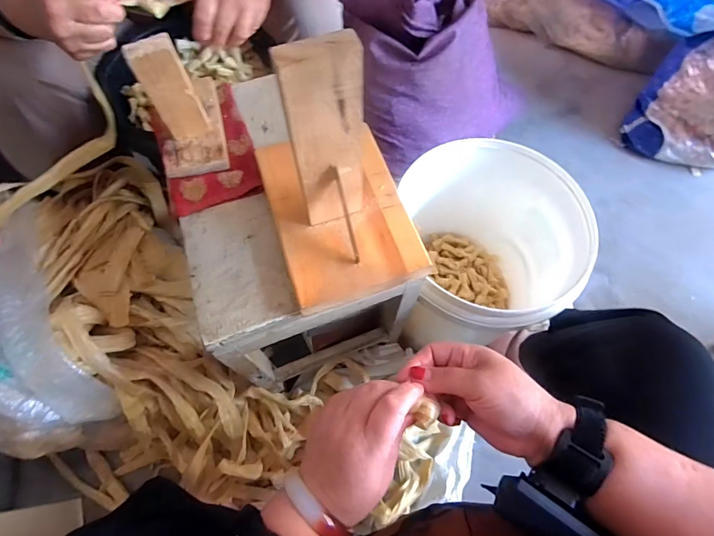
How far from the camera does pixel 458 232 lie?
2.839ft

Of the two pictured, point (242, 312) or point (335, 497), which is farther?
point (242, 312)

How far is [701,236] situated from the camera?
1.00 m

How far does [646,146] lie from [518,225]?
58.9 centimetres

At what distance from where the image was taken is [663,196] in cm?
102.0

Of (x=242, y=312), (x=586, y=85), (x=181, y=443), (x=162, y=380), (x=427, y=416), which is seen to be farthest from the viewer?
(x=586, y=85)

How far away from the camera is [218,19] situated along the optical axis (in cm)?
47.4

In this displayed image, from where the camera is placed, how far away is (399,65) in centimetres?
78.8

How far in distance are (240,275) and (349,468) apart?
229mm

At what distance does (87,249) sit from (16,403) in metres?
0.24

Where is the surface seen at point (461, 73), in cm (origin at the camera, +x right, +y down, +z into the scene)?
(22.2, -41.4, 84.8)

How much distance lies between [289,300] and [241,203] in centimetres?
14.1

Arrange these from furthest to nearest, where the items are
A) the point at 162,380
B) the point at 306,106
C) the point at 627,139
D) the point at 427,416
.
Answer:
the point at 627,139 > the point at 162,380 > the point at 427,416 > the point at 306,106

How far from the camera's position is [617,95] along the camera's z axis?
1.19 metres

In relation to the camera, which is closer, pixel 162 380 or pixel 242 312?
pixel 242 312

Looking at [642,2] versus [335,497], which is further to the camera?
[642,2]

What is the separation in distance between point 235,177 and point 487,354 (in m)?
0.34

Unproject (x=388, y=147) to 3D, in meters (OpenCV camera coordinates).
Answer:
(0.075, -0.284, 0.941)

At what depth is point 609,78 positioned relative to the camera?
1.24 m

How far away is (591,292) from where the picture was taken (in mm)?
900

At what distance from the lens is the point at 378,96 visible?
0.85m

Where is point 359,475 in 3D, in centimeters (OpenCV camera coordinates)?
(0.2, 15.3, 29.3)

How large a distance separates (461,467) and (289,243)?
528 mm
